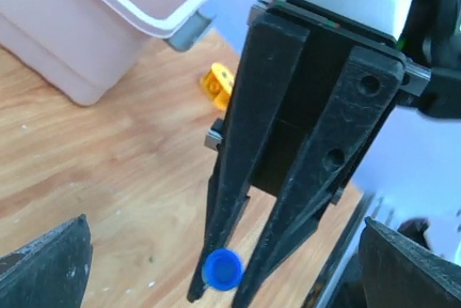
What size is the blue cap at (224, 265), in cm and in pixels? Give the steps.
True size ≈ 1.3 cm
Edge pixels: (214, 287), (232, 251)
Apparent size = √((232 - 214)² + (287 - 251)²) = 40 px
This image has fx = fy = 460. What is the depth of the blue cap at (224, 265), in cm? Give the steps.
Distance from the camera = focal length · true size / apparent size = 460 · 1.3 / 40 = 14.9 cm
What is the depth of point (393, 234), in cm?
12.5
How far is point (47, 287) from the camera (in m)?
0.108
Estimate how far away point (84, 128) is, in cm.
48.6
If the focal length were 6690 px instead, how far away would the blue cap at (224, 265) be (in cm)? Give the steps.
Distance from the camera = focal length · true size / apparent size = 6690 · 1.3 / 40 = 217.4 cm
